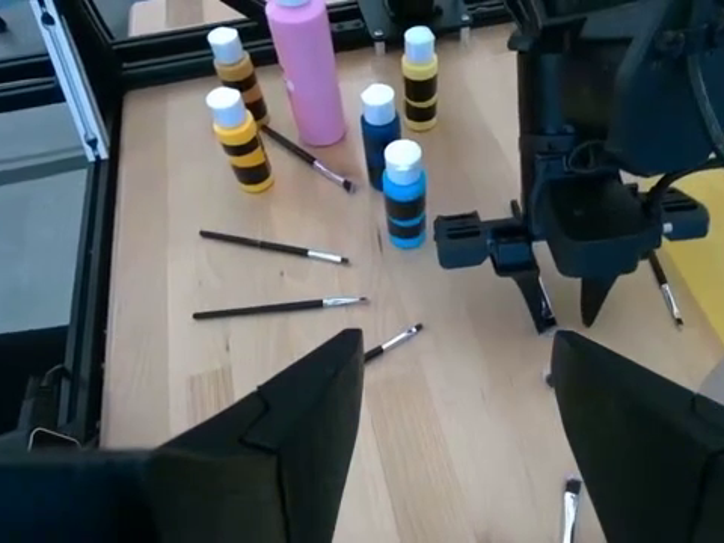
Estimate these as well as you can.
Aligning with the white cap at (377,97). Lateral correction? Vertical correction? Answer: Left 0.043 meters, up 0.046 meters
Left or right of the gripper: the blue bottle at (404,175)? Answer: Left
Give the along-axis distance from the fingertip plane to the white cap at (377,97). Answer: About 0.319 meters
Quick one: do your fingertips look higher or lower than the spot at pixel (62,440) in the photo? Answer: Higher
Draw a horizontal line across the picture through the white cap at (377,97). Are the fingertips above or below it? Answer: Below
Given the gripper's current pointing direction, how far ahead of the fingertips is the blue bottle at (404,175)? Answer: About 0.266 meters
